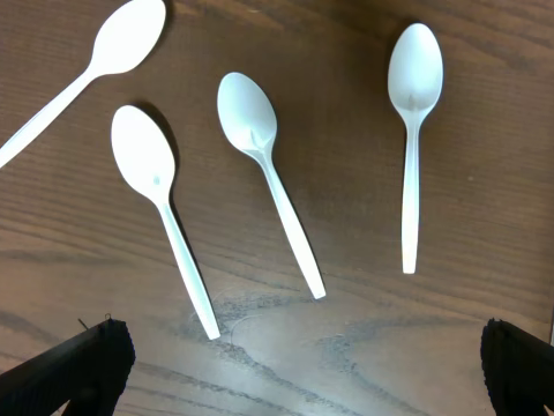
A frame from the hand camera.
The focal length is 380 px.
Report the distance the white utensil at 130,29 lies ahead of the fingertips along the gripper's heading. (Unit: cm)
Still 21.0 cm.
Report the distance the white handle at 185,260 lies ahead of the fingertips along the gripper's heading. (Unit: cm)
Still 14.8 cm.
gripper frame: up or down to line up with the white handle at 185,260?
For pointing at the white handle at 185,260, the required vertical shift in the gripper's own frame is down.
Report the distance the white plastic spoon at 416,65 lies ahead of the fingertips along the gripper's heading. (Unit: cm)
Still 19.9 cm.
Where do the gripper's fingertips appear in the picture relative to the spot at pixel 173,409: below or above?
In the picture, the gripper's fingertips are above the spot at pixel 173,409.
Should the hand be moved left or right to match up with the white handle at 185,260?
Should be left.
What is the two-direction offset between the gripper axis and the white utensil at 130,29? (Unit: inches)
The gripper should go 4.6 in left and 2.8 in up.
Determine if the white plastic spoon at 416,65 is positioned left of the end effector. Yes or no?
no
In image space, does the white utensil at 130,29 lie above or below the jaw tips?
The white utensil at 130,29 appears above the jaw tips in the camera image.
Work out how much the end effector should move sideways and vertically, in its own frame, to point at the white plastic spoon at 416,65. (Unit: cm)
You'd move 7.7 cm right and 4.8 cm up.
